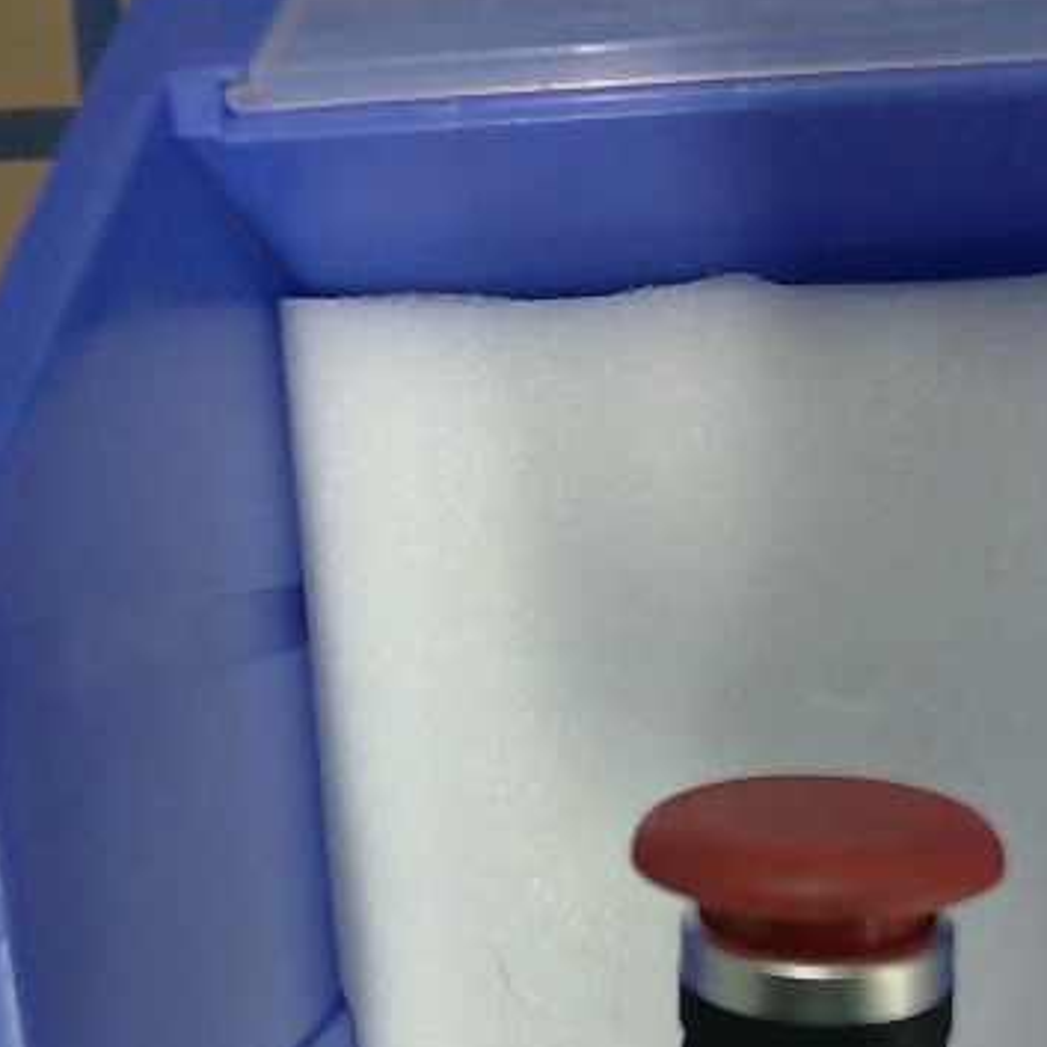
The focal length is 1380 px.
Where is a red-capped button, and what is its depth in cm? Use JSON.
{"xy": [828, 867], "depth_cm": 12.8}
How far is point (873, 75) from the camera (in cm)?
21.2
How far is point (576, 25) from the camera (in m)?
0.218
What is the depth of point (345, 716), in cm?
26.3
